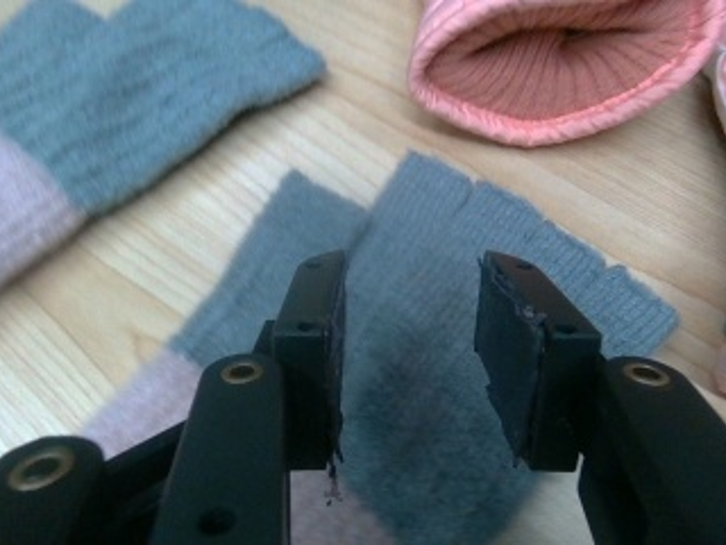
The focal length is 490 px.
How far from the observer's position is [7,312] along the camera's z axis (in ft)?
0.47

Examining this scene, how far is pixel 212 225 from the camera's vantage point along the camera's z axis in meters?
0.16

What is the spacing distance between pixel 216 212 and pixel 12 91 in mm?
83

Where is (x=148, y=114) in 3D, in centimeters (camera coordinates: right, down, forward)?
(-7.2, -5.3, 16.4)

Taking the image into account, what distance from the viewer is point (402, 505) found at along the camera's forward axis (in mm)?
97

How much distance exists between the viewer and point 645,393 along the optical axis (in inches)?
2.44

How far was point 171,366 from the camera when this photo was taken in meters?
0.14

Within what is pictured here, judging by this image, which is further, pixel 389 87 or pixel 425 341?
pixel 389 87

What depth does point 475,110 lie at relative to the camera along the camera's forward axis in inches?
6.66

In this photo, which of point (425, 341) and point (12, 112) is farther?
point (12, 112)

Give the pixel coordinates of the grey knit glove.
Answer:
(475, 282)

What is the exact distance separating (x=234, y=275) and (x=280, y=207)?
27mm

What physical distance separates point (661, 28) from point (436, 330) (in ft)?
0.42

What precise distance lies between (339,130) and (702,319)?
5.26 inches

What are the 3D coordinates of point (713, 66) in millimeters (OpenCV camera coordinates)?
(127, -75, 177)

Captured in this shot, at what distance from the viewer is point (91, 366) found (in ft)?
0.44

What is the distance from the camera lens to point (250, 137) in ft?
0.58

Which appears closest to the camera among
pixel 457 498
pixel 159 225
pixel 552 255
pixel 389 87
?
pixel 457 498
